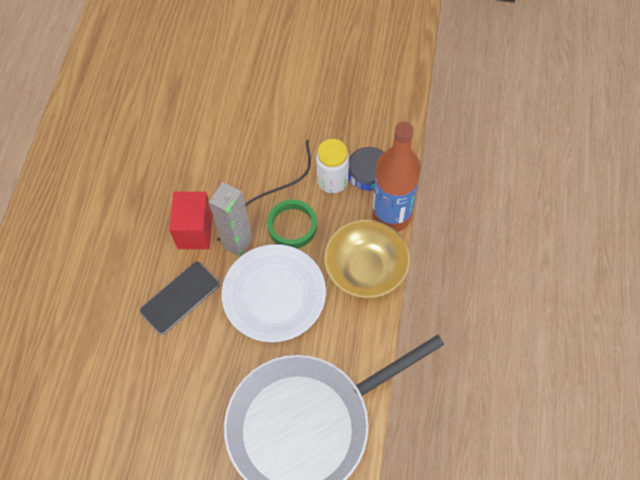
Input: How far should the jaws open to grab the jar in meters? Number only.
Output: 0.06
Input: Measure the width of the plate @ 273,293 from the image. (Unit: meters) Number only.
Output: 0.19
